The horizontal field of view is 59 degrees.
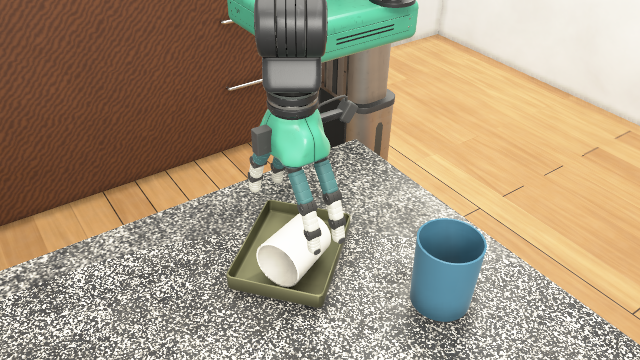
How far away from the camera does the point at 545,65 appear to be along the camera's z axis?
3.013 meters

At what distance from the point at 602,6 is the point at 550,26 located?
29.6 cm

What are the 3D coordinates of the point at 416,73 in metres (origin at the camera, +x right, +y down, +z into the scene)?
(0.537, -0.592, 3.119)

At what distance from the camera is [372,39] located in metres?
1.034

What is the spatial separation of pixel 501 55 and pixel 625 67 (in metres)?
0.725

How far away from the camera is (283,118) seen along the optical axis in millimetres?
633

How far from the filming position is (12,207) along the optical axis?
2021mm

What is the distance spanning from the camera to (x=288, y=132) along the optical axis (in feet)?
2.085

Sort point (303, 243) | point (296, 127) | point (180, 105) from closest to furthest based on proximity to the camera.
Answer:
point (296, 127), point (303, 243), point (180, 105)

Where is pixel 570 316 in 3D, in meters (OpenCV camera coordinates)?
(0.339, 0.184, 0.758)

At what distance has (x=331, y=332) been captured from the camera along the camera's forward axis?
2.396 feet

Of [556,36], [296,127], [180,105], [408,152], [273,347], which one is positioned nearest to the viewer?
[296,127]

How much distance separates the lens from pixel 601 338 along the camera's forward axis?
72.9 cm

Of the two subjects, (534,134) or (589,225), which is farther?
(534,134)

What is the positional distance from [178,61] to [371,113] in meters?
1.116

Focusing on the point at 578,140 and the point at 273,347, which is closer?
the point at 273,347

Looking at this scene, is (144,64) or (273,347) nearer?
(273,347)

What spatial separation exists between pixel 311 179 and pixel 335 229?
0.318 m

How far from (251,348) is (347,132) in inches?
27.37

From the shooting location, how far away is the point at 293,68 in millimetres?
602

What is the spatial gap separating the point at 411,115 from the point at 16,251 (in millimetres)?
1788

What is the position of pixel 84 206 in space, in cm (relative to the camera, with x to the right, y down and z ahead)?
(-89.8, 10.1, 213.8)

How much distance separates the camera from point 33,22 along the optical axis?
1.758 meters
